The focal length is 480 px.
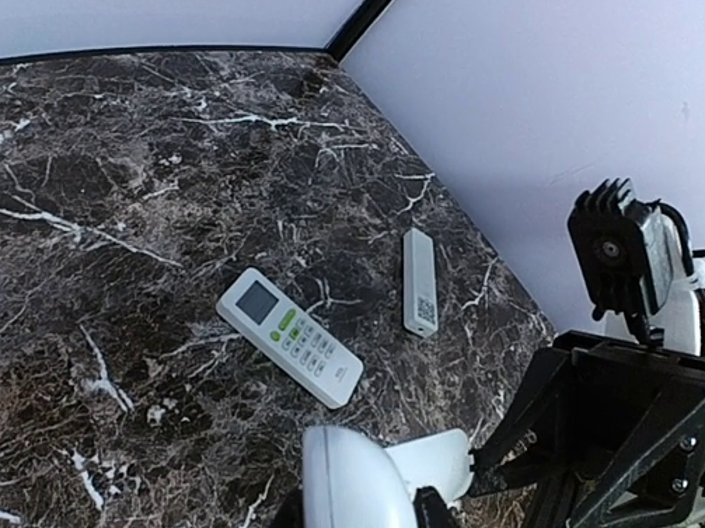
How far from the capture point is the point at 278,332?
396 mm

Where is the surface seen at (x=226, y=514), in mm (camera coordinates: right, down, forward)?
(-87, 174, 296)

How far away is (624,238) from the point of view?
6.39 inches

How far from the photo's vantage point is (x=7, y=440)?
23.1cm

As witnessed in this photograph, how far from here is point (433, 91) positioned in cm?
82.5

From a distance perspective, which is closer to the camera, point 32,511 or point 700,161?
point 32,511

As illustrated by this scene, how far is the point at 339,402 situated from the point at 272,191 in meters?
0.24

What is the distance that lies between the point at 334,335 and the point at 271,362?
79 millimetres

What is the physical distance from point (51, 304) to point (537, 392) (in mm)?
315

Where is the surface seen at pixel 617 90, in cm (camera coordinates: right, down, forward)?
(42.2, -27.4, 65.1)

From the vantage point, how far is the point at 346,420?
16.05 inches

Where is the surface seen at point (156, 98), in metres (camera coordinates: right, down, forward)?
(-0.216, -0.181, 0.478)

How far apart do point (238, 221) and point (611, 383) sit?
0.36 meters

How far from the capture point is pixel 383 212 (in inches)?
24.72

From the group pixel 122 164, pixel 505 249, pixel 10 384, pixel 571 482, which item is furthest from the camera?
pixel 505 249

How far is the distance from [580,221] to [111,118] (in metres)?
0.43

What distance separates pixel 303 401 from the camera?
39.2 centimetres

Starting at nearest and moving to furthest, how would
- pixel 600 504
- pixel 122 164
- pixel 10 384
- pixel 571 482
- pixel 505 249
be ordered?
pixel 600 504 < pixel 10 384 < pixel 122 164 < pixel 571 482 < pixel 505 249

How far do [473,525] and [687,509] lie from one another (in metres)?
0.31

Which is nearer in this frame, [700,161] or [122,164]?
[122,164]

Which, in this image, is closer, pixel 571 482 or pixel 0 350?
pixel 0 350

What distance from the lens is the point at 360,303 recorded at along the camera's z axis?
50.3 centimetres

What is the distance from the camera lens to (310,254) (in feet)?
1.63
